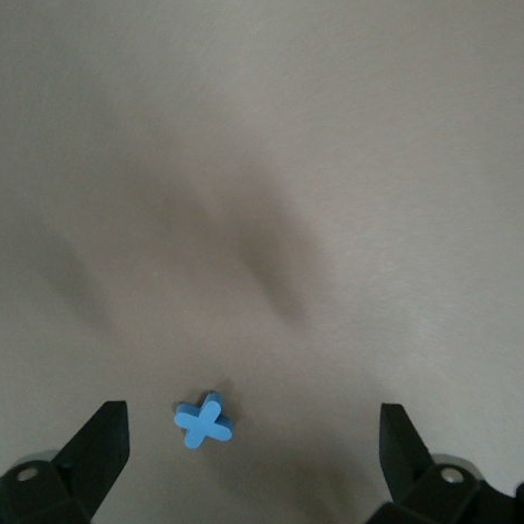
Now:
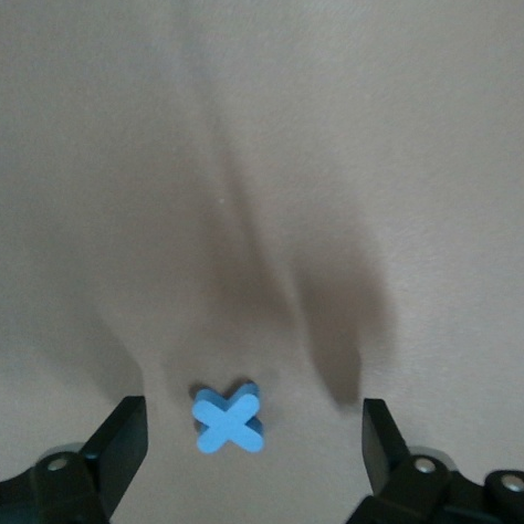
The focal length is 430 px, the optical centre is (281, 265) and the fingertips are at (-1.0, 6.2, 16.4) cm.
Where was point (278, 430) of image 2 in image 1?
[245, 423]
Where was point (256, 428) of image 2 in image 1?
[227, 424]
